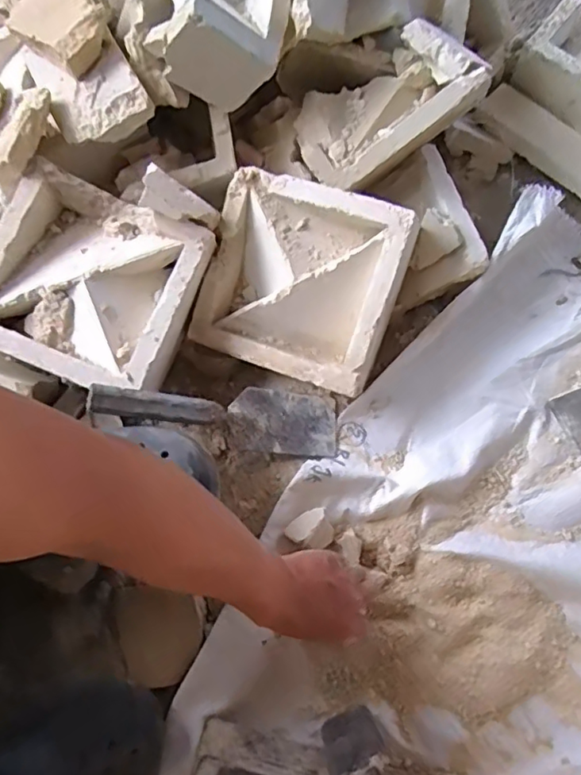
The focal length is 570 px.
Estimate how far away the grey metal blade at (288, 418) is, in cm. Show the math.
Edges: (226, 416), (336, 430)
True span: about 12.3 cm
Span in pixels = sqrt((336 - 226)^2 + (430 - 416)^2) = 111 px
Distance = focal length * true span / span in pixels = 570 * 12.3 / 111 = 63.2 cm
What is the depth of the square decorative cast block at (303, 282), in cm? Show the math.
Edges: (329, 186), (272, 371)
True span: about 20.9 cm
Span in pixels = sqrt((329 - 272)^2 + (371 - 186)^2) = 194 px
Distance = focal length * true span / span in pixels = 570 * 20.9 / 194 = 61.4 cm
